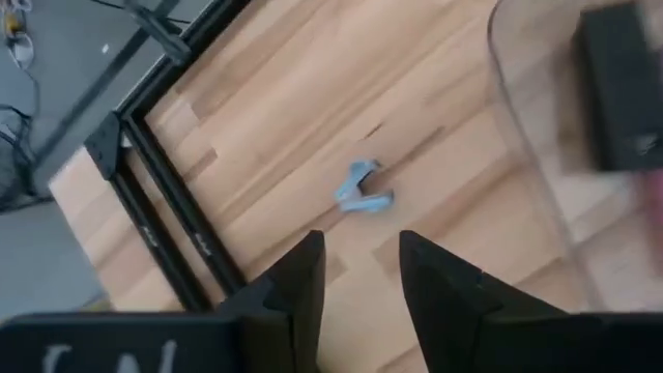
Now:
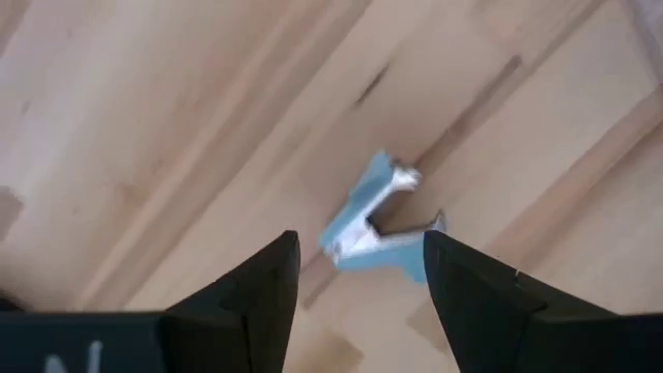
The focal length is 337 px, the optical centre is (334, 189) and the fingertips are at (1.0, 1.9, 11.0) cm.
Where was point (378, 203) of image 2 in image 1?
[363, 177]
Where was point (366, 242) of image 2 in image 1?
[356, 198]
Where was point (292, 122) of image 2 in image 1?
[335, 142]
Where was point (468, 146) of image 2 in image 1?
[415, 164]
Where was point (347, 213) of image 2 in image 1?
[349, 182]
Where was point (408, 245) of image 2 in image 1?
[377, 202]
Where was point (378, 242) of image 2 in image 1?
[362, 199]
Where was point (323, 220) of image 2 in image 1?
[339, 185]
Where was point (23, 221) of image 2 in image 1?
[215, 163]
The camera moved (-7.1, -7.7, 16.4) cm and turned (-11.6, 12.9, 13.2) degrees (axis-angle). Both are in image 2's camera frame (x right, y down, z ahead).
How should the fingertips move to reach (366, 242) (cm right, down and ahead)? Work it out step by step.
Match in image 1: (356, 198)
Lens distortion: small
Corrected for the turn = (356, 198) rotated by (11.6, -12.9, -13.2) degrees = (273, 133)
Parallax in y = 133 - 242 = -109 px
Pixels from centre = 133 - 189 = -56 px
Depth = (focal length × move down - pixels from centre × move ahead) / parallax = (337 × (-7.7) - (-56) × 16.4) / (-109) = (-2594.9 - (-918.4)) / (-109) = -1676.5 / (-109) = 15.4 cm
Right of the camera = (x - centre x) × depth / focal length = (366 - 334) × 15.4 / 337 = 1.5 cm
Down from the camera = (y - centre y) × depth / focal length = (242 - 189) × 15.4 / 337 = 2.4 cm
Offset = (right, down, depth) - fingertips = (1.5, 2.4, 15.4) - (1.0, 1.9, 11.0) = (0.5, 0.5, 4.4) cm
Would the fingertips close on that exact spot? no
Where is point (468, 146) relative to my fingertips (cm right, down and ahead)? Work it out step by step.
Match in image 1: (415, 164)
Lens distortion: small
Corrected for the turn = (415, 164) rotated by (11.6, -12.9, -13.2) degrees = (324, 86)
Parallax in x = 324 - 468 = -144 px
Pixels from centre = 324 - 334 = -10 px
Depth = (focal length × move right - pixels from centre × move ahead) / parallax = (337 × (-7.1) - (-10) × 16.4) / (-144) = (-2392.7 - (-164)) / (-144) = -2228.7 / (-144) = 15.5 cm
Right of the camera = (x - centre x) × depth / focal length = (468 - 334) × 15.5 / 337 = 6.2 cm
Down from the camera = (y - centre y) × depth / focal length = (146 - 189) × 15.5 / 337 = -2.0 cm
Offset = (right, down, depth) - fingertips = (6.2, -2.0, 15.5) - (1.0, 1.9, 11.0) = (5.2, -3.9, 4.5) cm
Would the fingertips close on that exact spot? no
